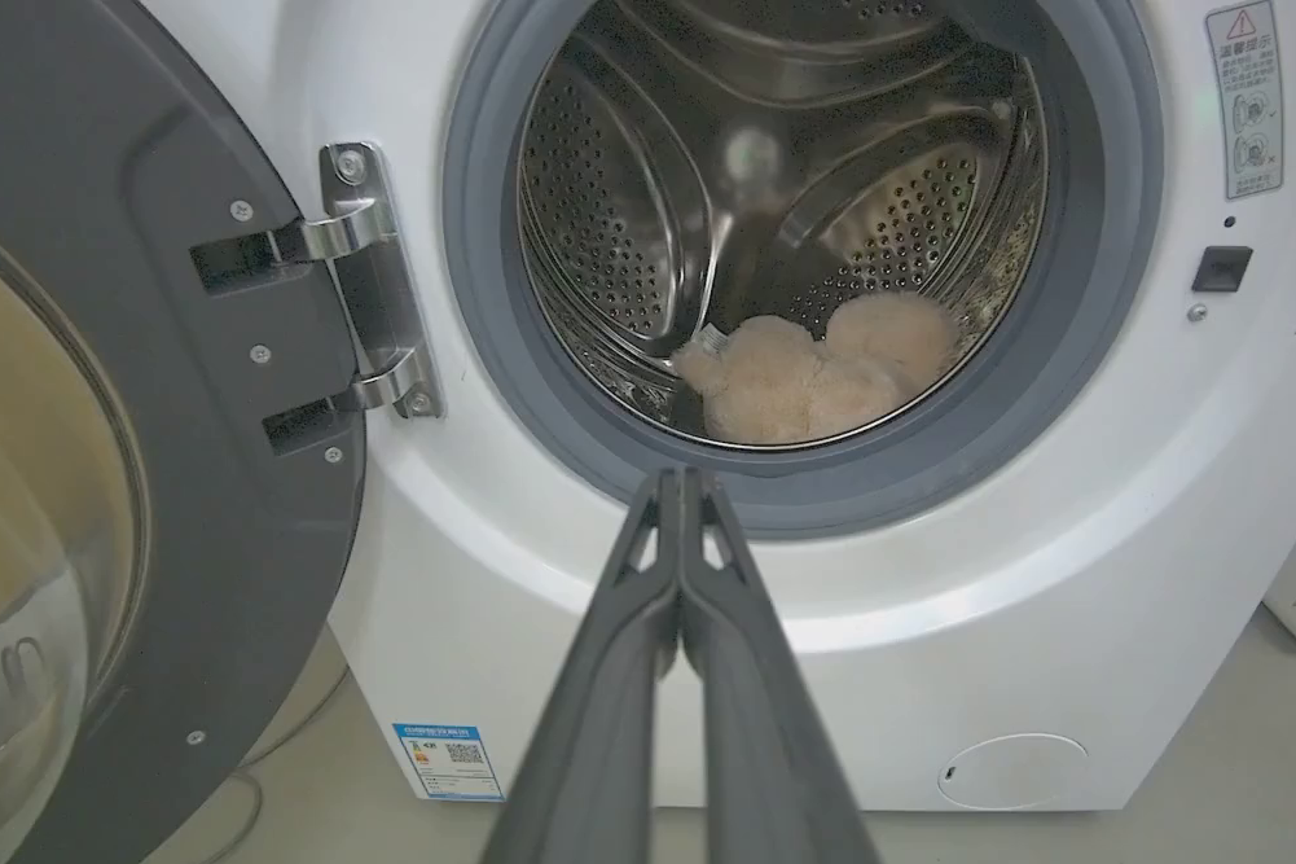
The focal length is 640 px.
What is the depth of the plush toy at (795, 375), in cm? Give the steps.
Physical size ~ 21.8 cm
Edges: (699, 394), (950, 347)
Size in pixels = sqrt((950 - 699)**2 + (394 - 347)**2) = 255 px
Depth = focal length * physical size / size in pixels = 640 * 21.8 / 255 = 54.7 cm
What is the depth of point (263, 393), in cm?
27.3
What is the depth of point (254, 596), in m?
0.302
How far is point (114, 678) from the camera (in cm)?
27.1
